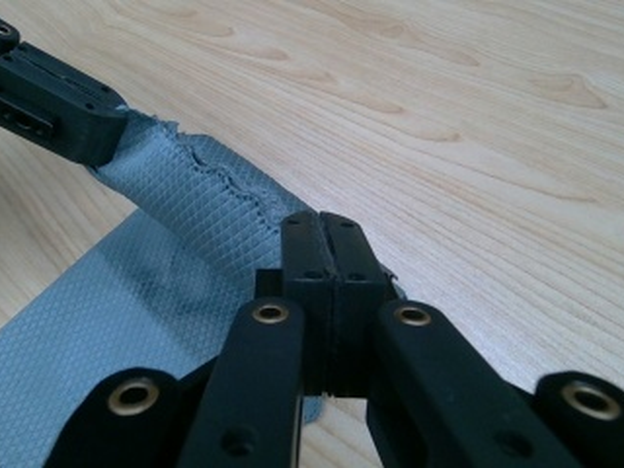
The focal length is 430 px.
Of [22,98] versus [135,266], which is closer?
[22,98]

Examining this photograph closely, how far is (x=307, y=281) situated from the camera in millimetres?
77

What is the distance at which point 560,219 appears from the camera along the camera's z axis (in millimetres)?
189

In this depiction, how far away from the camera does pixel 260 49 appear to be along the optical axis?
0.889 ft

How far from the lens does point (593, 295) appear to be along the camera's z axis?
170 mm

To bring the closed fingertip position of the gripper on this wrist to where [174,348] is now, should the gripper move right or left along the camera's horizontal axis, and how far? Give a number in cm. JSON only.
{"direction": "left", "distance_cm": 5.5}

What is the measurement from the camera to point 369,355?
7.8 cm

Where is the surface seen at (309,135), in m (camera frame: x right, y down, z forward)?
(-0.002, -0.052, 0.226)

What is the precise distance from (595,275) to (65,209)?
0.792ft

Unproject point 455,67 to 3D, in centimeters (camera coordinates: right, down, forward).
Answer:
(8.2, -9.6, 24.9)

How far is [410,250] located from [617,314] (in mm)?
77

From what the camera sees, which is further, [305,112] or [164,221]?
[305,112]

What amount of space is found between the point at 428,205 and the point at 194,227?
0.363 ft

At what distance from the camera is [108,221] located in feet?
0.662

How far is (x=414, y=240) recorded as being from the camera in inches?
7.36

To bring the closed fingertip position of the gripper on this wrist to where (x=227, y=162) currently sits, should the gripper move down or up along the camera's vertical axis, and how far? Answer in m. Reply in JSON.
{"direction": "up", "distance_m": 0.030}

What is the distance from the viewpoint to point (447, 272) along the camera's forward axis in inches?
7.01

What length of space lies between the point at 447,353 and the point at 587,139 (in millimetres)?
199

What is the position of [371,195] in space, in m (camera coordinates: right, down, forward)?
(0.027, -0.018, 0.201)

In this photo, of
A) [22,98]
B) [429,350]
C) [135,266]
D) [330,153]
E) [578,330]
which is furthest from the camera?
[330,153]

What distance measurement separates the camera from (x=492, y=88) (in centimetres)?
23.7

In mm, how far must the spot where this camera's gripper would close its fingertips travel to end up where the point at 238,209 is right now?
28

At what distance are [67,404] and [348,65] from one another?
226 mm

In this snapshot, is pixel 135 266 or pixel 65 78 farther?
pixel 135 266

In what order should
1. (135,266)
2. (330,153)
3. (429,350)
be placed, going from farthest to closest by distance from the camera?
(330,153)
(135,266)
(429,350)

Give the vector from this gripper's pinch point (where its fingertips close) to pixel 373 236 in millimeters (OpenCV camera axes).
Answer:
(26, -5, 76)

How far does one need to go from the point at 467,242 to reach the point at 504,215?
0.023 meters
